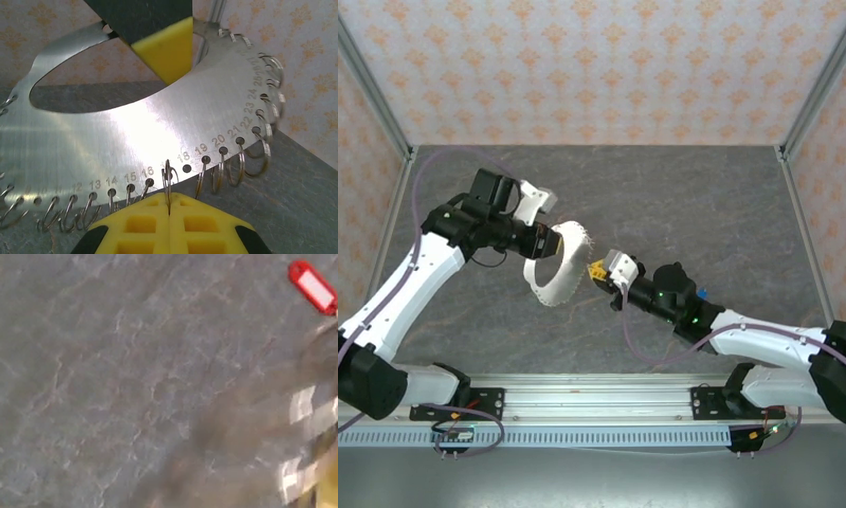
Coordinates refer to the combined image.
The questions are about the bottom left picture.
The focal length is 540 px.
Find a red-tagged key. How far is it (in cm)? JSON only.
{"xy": [313, 287], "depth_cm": 40.5}
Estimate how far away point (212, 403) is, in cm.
35.4
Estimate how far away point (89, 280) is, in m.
0.331
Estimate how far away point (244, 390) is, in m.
0.365
